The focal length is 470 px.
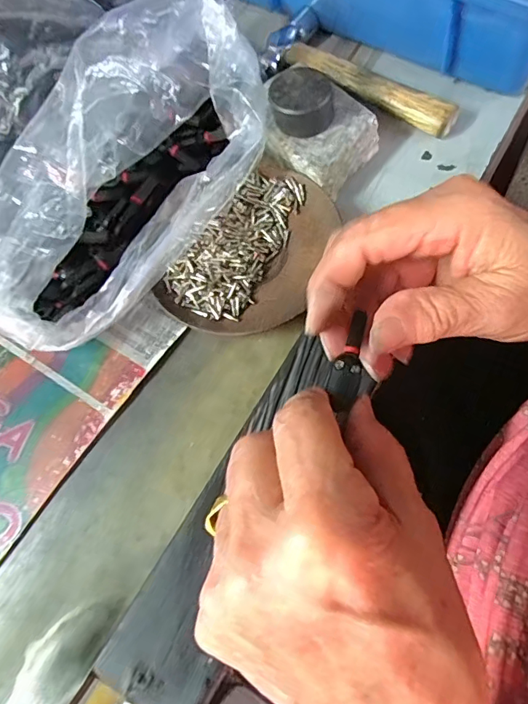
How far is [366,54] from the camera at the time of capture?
0.350 meters

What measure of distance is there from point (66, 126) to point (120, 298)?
93 millimetres

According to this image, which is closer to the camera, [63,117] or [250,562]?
[250,562]

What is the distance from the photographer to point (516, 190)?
1020 millimetres

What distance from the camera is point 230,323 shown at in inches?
10.73

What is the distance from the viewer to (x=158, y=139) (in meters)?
0.307

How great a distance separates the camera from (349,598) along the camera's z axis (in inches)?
4.57

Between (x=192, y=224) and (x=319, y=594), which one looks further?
(x=192, y=224)

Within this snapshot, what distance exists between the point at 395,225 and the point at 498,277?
4.4 cm

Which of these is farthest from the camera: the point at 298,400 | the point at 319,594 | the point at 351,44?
the point at 351,44

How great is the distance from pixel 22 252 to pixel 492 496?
30.1 centimetres

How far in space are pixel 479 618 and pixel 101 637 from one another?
0.636ft

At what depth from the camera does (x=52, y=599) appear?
0.823 feet

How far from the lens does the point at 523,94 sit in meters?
0.298

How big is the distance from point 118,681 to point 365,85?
1.196 ft

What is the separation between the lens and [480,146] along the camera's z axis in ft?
0.962

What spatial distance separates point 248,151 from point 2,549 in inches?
9.98

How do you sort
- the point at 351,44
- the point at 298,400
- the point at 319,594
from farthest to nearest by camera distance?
the point at 351,44, the point at 298,400, the point at 319,594

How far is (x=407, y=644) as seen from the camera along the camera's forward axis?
0.117 metres

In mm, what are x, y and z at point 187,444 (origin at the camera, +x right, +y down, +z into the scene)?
(-35, 48, 264)

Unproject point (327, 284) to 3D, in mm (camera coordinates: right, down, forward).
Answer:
(26, -26, 177)

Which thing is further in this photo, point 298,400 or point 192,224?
point 192,224

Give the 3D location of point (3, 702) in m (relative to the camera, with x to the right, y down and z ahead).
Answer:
(-0.107, 0.151, 0.237)
